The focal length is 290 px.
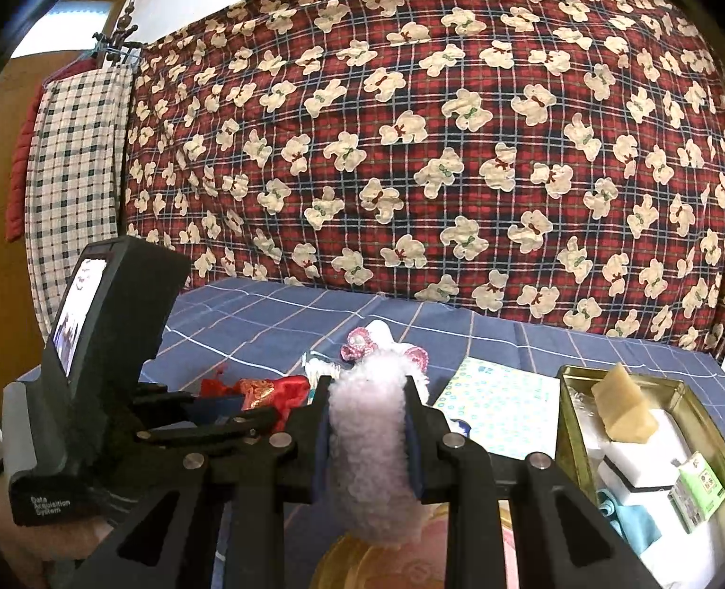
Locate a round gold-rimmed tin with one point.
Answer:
[389,570]

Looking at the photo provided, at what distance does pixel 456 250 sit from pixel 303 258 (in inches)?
11.11

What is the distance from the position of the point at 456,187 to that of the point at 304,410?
0.407 m

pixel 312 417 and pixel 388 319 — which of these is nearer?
pixel 312 417

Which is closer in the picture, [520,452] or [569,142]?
[520,452]

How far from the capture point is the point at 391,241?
0.472 m

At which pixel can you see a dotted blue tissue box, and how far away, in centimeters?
[498, 409], 16.6 centimeters

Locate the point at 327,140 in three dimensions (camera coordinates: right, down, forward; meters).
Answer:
(-0.059, -0.263, 0.444)

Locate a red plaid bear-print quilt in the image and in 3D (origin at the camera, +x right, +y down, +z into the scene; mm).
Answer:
[408, 149], at (69, -223, 405)

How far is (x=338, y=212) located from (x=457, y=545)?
48.7 centimetres

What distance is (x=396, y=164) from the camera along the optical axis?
0.419m

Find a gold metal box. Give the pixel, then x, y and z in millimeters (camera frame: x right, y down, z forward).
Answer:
(569, 409), at (153, 83, 163)

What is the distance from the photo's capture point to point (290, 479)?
2.47 inches

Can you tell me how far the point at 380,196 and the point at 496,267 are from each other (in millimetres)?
218

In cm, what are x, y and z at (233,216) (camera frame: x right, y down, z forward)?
(-27.8, -17.1, 57.2)

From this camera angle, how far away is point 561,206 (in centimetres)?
36.0

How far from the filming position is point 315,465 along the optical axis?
0.227 ft

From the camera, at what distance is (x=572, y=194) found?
0.347 m

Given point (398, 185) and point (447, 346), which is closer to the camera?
point (447, 346)

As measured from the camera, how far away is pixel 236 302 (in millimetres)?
486

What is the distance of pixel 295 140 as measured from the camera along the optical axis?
46.2 cm
